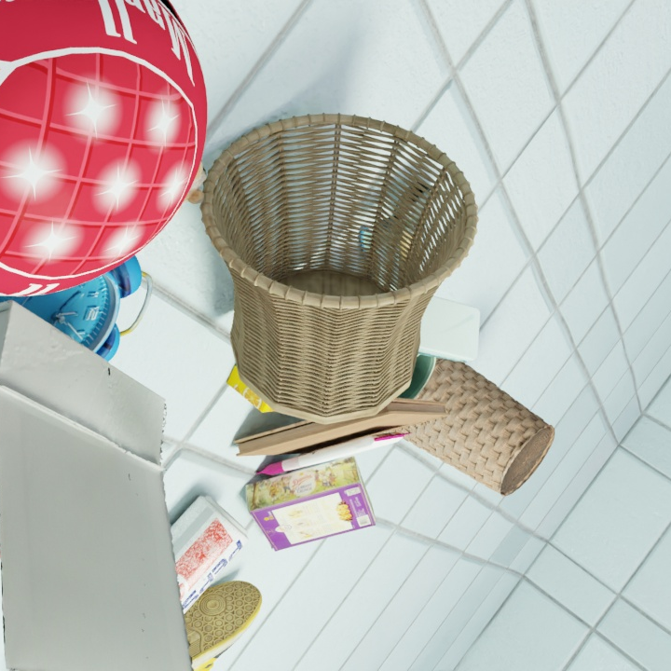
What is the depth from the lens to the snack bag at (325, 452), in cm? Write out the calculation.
Edges: (259, 473), (407, 432)
Physical size across the line of sight ≈ 18.9 cm
Size in pixels = √((407 - 259)² + (473 - 432)²) = 154 px
Focal length ≈ 860 px
Depth = focal length · physical size / size in pixels = 860 · 18.9 / 154 = 105.5 cm
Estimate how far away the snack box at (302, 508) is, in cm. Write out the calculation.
Edges: (252, 517), (365, 488)
Physical size across the line of sight ≈ 15.3 cm
Size in pixels = √((365 - 252)² + (517 - 488)²) = 117 px
Depth = focal length · physical size / size in pixels = 860 · 15.3 / 117 = 112.5 cm
